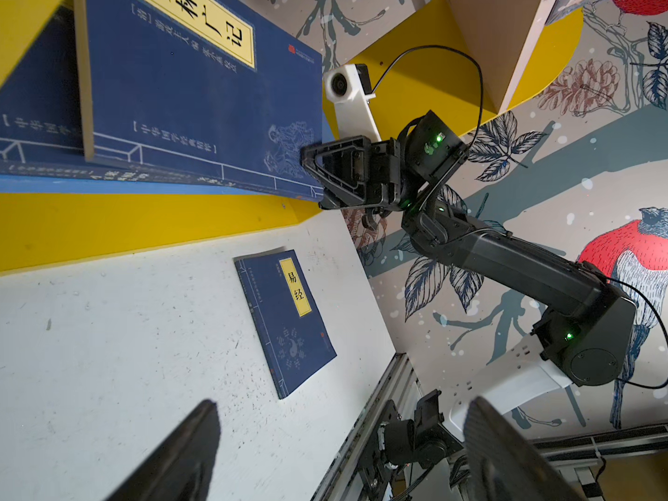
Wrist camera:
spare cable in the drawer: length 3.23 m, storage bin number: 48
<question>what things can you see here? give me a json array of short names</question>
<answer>["blue books", "black and white robot arm", "small camera", "yellow shelf", "white table", "patterned wallpaper", "gripper fingers"]</answer>
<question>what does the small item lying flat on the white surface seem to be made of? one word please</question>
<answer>paper</answer>
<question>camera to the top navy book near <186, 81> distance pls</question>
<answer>0.174 m</answer>
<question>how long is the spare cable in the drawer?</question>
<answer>the spare cable in the drawer is 3.23 m long.</answer>
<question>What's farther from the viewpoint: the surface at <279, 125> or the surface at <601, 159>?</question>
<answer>The surface at <601, 159></answer>
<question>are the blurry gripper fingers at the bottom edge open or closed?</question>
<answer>they're open</answer>
